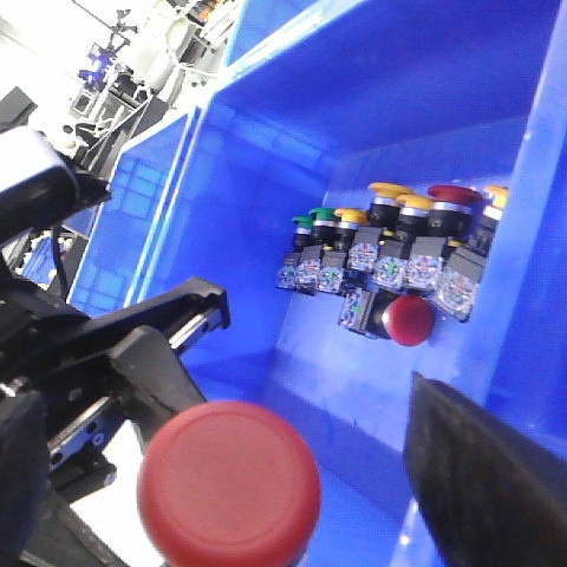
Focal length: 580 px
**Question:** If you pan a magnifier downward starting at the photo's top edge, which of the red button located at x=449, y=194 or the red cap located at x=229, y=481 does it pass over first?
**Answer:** The red button.

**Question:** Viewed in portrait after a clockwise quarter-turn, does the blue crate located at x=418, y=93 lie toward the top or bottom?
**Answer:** Bottom.

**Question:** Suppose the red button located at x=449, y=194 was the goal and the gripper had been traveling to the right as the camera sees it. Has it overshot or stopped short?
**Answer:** Stopped short.

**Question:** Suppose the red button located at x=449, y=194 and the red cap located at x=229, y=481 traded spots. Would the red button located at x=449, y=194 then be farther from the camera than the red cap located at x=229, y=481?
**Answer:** No.

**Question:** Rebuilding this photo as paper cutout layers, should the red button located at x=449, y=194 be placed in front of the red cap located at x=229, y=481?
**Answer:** No.

